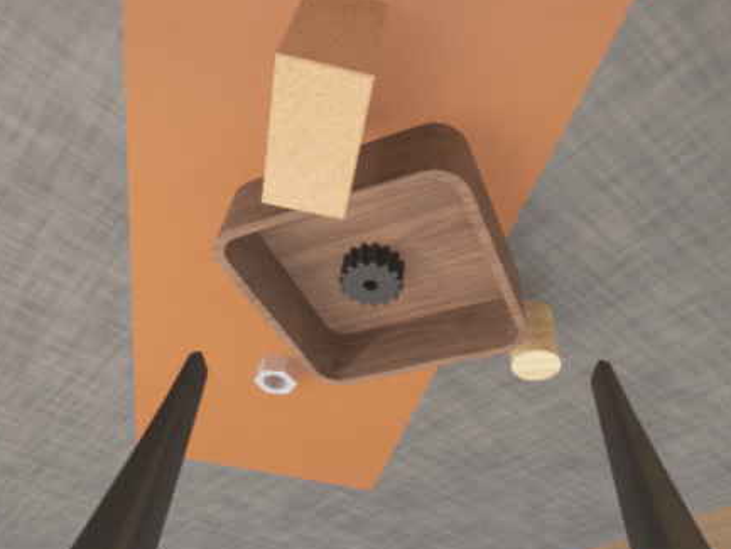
**Question:** Which is the far one, the cylinder @ x=537, y=345 or the nut @ x=276, y=380?
**Answer:** the nut

**Question:** How far away does the gear @ x=372, y=274 sit from the point where this was shot?
**Answer:** 33.5 centimeters

**Question:** Can you tell me which is farther away, the box @ x=321, y=100 or pixel x=677, y=112?
**Answer:** pixel x=677, y=112

**Question:** How do pixel x=507, y=387 and pixel x=694, y=247 compare, which is closer to the camera?
**Answer:** pixel x=694, y=247

**Question:** Looking at this photo, what's the depth of the tray @ x=414, y=227?
**Answer:** 32.9 centimeters

**Question:** Range to pixel x=247, y=105?
**Answer:** 28.9 centimeters

